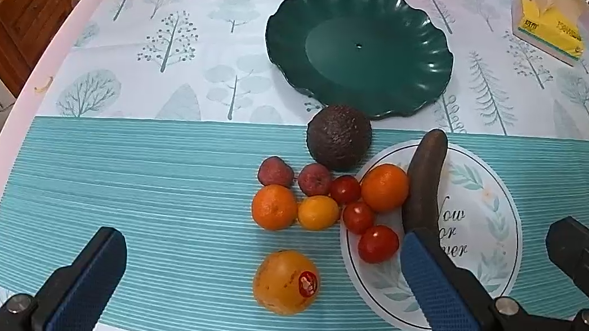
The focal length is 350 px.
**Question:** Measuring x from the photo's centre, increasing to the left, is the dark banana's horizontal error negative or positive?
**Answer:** negative

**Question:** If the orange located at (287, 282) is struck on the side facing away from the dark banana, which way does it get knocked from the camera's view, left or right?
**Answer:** right

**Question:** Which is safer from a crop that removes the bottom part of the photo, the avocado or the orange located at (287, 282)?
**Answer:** the avocado

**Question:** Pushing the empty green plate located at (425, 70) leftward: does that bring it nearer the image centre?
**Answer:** yes

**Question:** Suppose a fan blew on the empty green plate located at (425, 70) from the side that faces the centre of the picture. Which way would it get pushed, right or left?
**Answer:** right

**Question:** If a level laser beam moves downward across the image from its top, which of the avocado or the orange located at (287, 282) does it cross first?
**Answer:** the avocado

